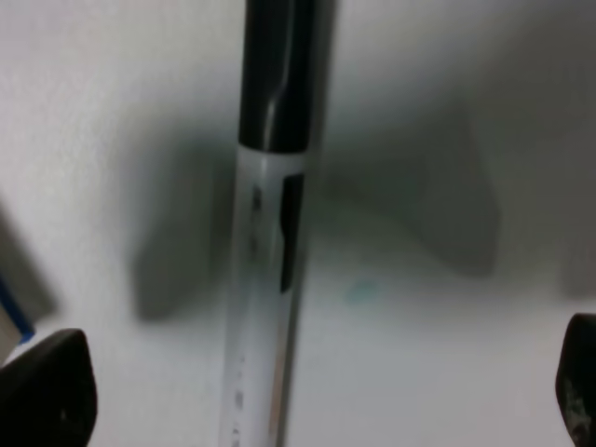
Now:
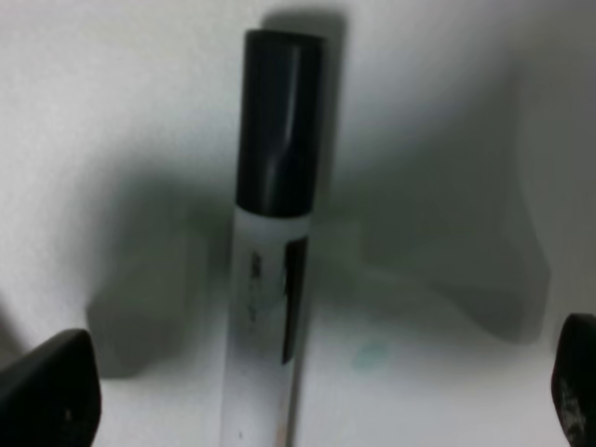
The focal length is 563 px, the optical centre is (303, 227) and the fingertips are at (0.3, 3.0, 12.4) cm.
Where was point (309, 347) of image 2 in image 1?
[307, 284]
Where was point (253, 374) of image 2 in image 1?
[255, 303]
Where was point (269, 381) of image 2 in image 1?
[269, 308]
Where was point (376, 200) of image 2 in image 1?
[366, 145]
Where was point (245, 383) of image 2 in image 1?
[248, 311]
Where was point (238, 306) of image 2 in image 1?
[241, 239]
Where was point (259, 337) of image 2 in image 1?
[259, 267]
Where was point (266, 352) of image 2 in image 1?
[266, 281]
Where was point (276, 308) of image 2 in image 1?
[274, 239]
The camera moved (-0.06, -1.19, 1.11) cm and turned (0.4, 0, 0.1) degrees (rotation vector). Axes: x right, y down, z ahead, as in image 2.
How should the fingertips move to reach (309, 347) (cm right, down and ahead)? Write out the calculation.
Same point in image 1: (307, 284)
Lens distortion: small
With the camera's turn undone = (307, 284) rotated by (-0.4, 0, -0.1) degrees = (307, 288)
Parallax in y = 288 - 347 = -59 px
Pixels from centre = 288 - 227 = 61 px
Depth = (focal length * move down - pixels from centre * move ahead) / parallax = (563 * (-1.19) - 61 * 1.11) / (-59) = (-669.97 - 67.71) / (-59) = -737.68 / (-59) = 12.5 cm
Right of the camera = (x - centre x) * depth / focal length = (309 - 303) * 12.5 / 563 = 0.1 cm
Down from the camera = (y - centre y) * depth / focal length = (347 - 227) * 12.5 / 563 = 2.7 cm
From the fingertips = (right, down, depth) - fingertips = (0.1, 2.7, 12.5) - (0.3, 3.0, 12.4) = (-0.2, -0.3, 0.1) cm
Is that point where the fingertips would close? yes
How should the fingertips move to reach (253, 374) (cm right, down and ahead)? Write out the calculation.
Same point in image 1: (255, 303)
Lens distortion: small
With the camera's turn undone = (255, 303) rotated by (-0.4, 0, -0.1) degrees = (255, 307)
Parallax in y = 307 - 374 = -67 px
Pixels from centre = 307 - 227 = 80 px
Depth = (focal length * move down - pixels from centre * move ahead) / parallax = (563 * (-1.19) - 80 * 1.11) / (-67) = (-669.97 - 88.8) / (-67) = -758.77 / (-67) = 11.3 cm
Right of the camera = (x - centre x) * depth / focal length = (253 - 303) * 11.3 / 563 = -1.0 cm
Down from the camera = (y - centre y) * depth / focal length = (374 - 227) * 11.3 / 563 = 3.0 cm
From the fingertips = (right, down, depth) - fingertips = (-1.0, 3.0, 11.3) - (0.3, 3.0, 12.4) = (-1.3, 0.0, -1.1) cm
Is that point where the fingertips would close? yes
